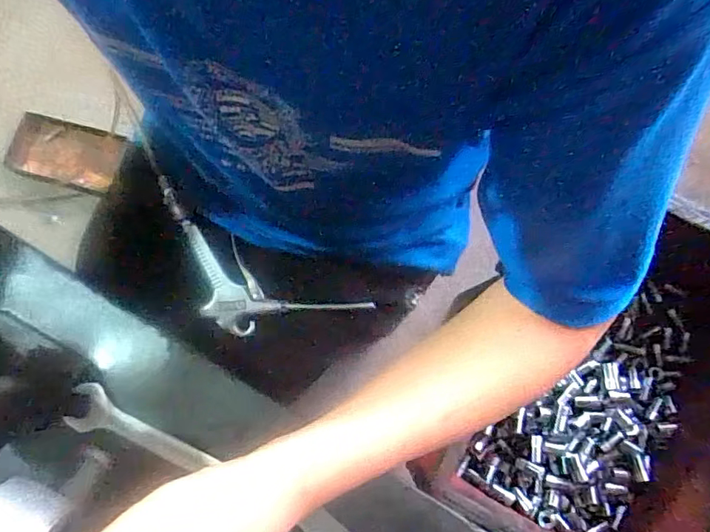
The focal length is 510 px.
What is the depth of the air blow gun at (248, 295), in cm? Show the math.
Opposite edges: (157, 176), (377, 307)
True size ≈ 25.7 cm
Apparent size = sqrt((377 - 157)^2 + (307 - 176)^2) = 256 px
Depth = focal length * true size / apparent size = 510 * 25.7 / 256 = 51.2 cm
